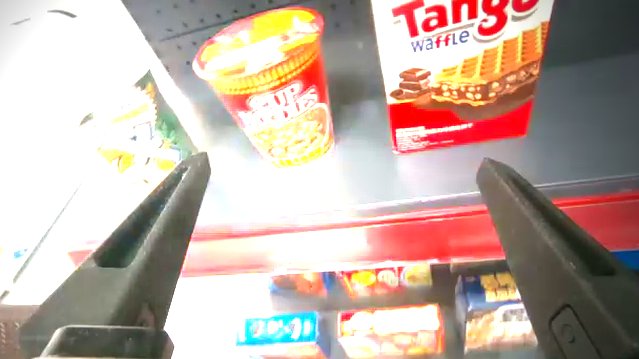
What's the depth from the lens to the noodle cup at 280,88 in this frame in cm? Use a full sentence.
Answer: The noodle cup at 280,88 appears at a camera distance of 23.1 centimeters.
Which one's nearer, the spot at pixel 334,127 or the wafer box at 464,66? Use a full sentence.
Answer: In the comparison between the spot at pixel 334,127 and the wafer box at 464,66, the closer to the camera is the wafer box at 464,66.
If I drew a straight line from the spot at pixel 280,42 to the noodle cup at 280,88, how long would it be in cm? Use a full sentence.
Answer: Taking depth into account, the spot at pixel 280,42 and the noodle cup at 280,88 are 3.2 centimeters apart.
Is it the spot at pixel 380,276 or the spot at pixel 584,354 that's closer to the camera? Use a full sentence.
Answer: Of the spot at pixel 584,354 and the spot at pixel 380,276, the one nearer the lens is the spot at pixel 584,354.
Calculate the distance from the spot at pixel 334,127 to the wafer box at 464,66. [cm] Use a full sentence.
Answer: In the real scene, the spot at pixel 334,127 and the wafer box at 464,66 are separated by 13.2 centimeters, point to point.
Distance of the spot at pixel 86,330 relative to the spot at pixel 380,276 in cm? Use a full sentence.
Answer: The straight-line distance between the spot at pixel 380,276 and the spot at pixel 86,330 is 59.6 centimeters.
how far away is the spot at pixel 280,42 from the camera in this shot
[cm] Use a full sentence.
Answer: The spot at pixel 280,42 lies at roughly 23.3 centimeters from the camera.
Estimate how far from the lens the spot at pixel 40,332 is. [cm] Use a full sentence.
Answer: The spot at pixel 40,332 has a depth from the camera of 6.1 centimeters.
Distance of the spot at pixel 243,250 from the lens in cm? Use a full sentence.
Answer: Seen from the camera, the spot at pixel 243,250 lies at a depth of 27.5 centimeters.
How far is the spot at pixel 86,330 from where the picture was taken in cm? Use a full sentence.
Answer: In this image, the depth of the spot at pixel 86,330 is roughly 6.0 centimeters.
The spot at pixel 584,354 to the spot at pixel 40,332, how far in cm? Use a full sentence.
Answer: The Euclidean distance from the spot at pixel 584,354 to the spot at pixel 40,332 measures 11.0 centimeters.
